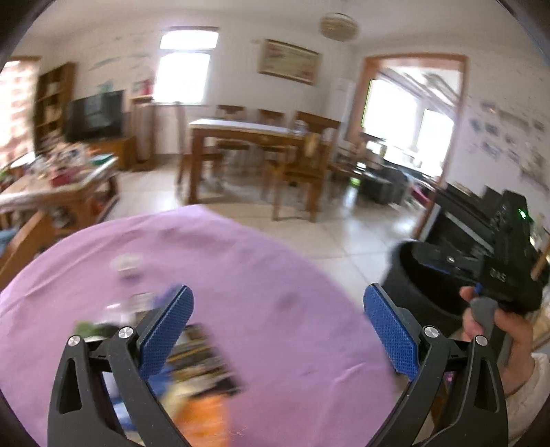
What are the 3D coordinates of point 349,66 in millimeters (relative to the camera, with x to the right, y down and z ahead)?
(1333, -2971, 2823)

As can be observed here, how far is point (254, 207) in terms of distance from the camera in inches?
83.01

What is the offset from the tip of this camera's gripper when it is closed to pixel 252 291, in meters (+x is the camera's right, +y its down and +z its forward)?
(-0.031, 0.045, 0.145)

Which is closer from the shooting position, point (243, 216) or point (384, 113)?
point (243, 216)

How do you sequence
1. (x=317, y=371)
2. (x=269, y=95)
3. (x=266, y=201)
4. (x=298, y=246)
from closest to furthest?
(x=317, y=371), (x=298, y=246), (x=266, y=201), (x=269, y=95)

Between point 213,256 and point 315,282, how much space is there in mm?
159

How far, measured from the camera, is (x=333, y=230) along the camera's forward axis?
201.0 cm

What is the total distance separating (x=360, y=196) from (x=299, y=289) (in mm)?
3108

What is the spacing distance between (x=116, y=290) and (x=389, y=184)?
3.222 metres

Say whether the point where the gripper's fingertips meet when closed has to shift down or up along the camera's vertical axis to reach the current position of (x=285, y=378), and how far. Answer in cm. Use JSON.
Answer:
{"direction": "down", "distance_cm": 11.4}

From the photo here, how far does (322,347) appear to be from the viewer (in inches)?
8.45

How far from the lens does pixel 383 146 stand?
273.2cm

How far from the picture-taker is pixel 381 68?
2576mm

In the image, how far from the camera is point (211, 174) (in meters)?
2.720

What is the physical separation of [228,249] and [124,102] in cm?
341.7

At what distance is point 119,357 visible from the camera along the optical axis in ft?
0.151

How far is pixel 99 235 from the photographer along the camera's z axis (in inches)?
11.27

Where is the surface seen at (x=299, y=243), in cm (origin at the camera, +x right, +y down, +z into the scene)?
(19.1, 10.2, 172.0)

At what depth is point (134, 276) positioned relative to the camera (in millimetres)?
246

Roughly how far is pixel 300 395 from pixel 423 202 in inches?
112.94

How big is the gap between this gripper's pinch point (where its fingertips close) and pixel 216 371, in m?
0.124

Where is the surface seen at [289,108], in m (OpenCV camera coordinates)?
(0.235, -2.029, 3.101)

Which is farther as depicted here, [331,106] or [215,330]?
[331,106]

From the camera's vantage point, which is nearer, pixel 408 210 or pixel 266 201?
pixel 266 201

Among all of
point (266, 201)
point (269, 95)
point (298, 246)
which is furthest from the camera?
point (269, 95)

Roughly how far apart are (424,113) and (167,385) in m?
5.482

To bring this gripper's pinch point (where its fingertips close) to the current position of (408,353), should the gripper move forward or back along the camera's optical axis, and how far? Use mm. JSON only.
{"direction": "back", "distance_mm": 71}
